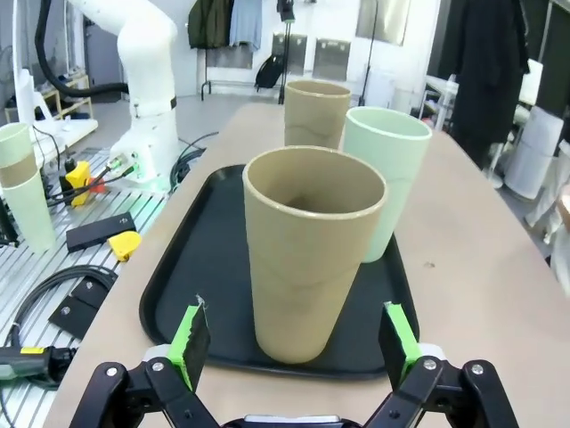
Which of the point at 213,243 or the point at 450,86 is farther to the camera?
the point at 450,86

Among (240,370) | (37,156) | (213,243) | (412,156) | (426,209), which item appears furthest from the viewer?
(37,156)

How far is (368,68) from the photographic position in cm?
355.7

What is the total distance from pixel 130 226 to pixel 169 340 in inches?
15.74

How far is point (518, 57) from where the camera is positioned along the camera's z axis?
1468 millimetres

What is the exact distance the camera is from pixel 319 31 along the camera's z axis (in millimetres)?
3417

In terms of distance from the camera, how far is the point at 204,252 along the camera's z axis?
0.36m

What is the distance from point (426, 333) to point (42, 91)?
317.2 centimetres

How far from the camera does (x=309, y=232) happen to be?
159mm

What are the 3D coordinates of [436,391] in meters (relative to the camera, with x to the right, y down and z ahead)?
(0.048, 0.054, 0.085)

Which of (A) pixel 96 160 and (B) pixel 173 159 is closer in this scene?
(B) pixel 173 159

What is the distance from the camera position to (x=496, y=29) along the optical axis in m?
1.43

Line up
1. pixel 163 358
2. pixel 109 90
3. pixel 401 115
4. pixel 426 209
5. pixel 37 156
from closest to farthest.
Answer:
pixel 163 358 < pixel 401 115 < pixel 426 209 < pixel 109 90 < pixel 37 156

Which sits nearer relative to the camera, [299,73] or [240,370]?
[240,370]

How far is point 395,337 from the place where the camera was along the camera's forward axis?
11.0cm

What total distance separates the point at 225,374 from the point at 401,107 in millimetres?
4217

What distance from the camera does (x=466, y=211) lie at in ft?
1.59

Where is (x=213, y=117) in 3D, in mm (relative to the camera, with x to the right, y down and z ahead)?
(-796, -1150, 3304)

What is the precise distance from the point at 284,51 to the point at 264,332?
12.940ft

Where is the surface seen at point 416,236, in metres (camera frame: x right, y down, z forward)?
(0.177, 0.018, 0.416)

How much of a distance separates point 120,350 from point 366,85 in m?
4.01

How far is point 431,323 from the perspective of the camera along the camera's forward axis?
30.1 centimetres

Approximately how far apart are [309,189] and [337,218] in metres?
0.08
